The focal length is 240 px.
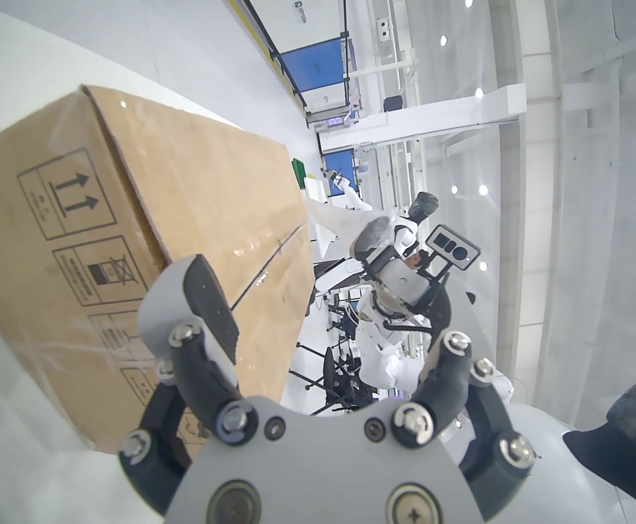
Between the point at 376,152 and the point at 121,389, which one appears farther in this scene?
the point at 376,152

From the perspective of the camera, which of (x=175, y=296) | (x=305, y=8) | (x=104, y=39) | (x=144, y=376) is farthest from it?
(x=305, y=8)

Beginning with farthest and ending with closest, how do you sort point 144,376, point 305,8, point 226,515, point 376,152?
point 376,152, point 305,8, point 144,376, point 226,515

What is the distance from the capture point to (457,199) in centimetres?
571.9

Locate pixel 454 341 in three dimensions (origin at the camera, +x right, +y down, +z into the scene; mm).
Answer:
(45, 28, 81)

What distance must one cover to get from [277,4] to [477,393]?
3629 mm

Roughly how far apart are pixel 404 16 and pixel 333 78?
2.42 metres

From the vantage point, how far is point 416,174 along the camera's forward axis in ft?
19.75

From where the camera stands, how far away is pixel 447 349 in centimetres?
7.9

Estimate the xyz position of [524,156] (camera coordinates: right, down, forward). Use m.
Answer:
(3.387, -1.808, 3.826)

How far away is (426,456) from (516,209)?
18.891 ft

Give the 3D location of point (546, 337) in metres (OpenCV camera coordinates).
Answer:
(4.357, 1.478, 4.395)

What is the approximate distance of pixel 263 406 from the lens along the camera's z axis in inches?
2.49

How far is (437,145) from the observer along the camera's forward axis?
5648 mm

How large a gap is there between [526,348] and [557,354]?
0.56m

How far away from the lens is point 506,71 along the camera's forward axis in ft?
12.44

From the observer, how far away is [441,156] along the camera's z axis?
5715 millimetres

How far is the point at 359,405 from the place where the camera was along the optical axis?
7.958 ft

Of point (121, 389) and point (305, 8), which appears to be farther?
point (305, 8)

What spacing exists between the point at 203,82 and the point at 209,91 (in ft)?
0.24

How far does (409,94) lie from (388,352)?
6431 mm

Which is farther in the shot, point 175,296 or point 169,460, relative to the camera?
point 175,296

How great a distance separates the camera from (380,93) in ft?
17.26
